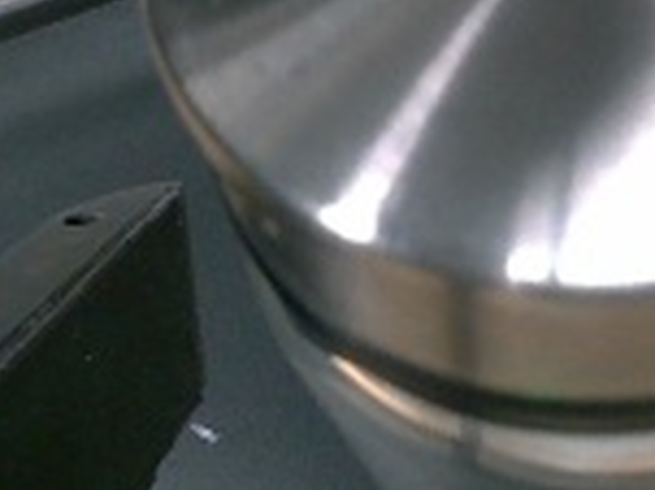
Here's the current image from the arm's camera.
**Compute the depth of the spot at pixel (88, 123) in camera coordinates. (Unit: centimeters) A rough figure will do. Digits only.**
22

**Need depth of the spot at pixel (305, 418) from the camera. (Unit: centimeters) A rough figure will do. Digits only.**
18

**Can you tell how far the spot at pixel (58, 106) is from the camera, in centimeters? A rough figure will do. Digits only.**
22

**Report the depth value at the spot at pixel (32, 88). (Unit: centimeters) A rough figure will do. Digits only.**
23

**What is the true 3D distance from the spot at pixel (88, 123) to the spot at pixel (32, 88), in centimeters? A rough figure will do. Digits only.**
2

